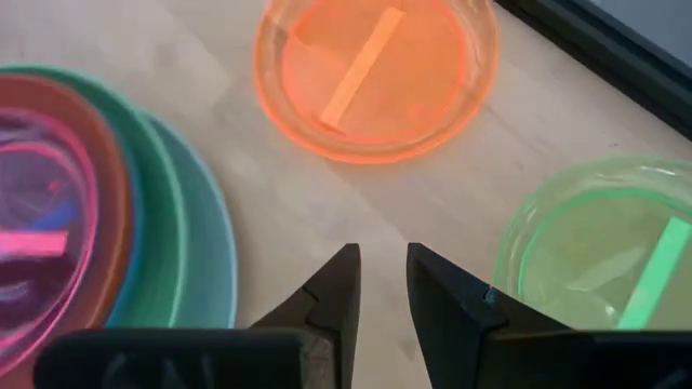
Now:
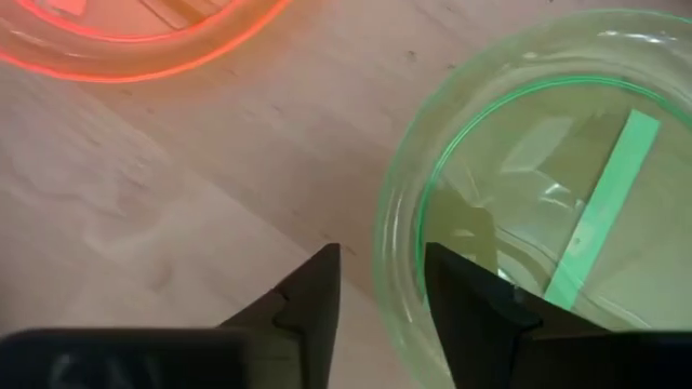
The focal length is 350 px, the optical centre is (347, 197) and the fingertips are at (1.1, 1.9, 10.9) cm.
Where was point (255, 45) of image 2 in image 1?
[430, 154]
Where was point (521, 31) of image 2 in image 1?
[593, 161]
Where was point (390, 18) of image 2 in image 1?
[508, 145]
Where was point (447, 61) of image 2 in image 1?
[543, 172]
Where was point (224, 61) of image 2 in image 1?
[410, 160]
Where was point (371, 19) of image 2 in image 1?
[497, 145]
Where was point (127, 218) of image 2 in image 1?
[333, 238]
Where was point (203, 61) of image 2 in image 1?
[399, 159]
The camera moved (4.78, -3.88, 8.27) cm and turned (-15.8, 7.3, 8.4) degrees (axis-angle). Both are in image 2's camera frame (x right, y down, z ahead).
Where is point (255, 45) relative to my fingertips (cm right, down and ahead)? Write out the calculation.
In image 1: (430, 154)
Lens distortion: small
Corrected for the turn = (430, 154) rotated by (15.8, -7.3, -8.4) degrees = (374, 43)
Shift in x = 374 − 255 = 119 px
Pixels from centre = 374 − 347 = 27 px
Depth = (focal length × move right − pixels from centre × move ahead) / shift = (350 × 4.78 − 27 × 8.27) / 119 = (1673 − 223.29) / 119 = 1449.71 / 119 = 12.2 cm
Right of the camera = (x − centre x) × depth / focal length = (255 − 347) × 12.2 / 350 = -3.2 cm
Down from the camera = (y − centre y) × depth / focal length = (45 − 197) × 12.2 / 350 = -5.3 cm
From the fingertips = (right, down, depth) − fingertips = (-3.2, -5.3, 12.2) − (1.1, 1.9, 10.9) = (-4.3, -7.2, 1.3) cm
Would closing now pinch that exact spot? no
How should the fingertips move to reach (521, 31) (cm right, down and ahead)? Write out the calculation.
In image 1: (593, 161)
Lens distortion: small, but the point shifts too little to triangulate reliably
Depth by eye ≈ 13.0 cm
Right of the camera = (x − centre x) × depth / focal length = (521 − 347) × 13.0 / 350 = 6.5 cm
Down from the camera = (y − centre y) × depth / focal length = (31 − 197) × 13.0 / 350 = -6.2 cm
From the fingertips = (right, down, depth) − fingertips = (6.5, -6.2, 13.0) − (1.1, 1.9, 10.9) = (5.4, -8.1, 2.1) cm
Would closing now pinch that exact spot? no
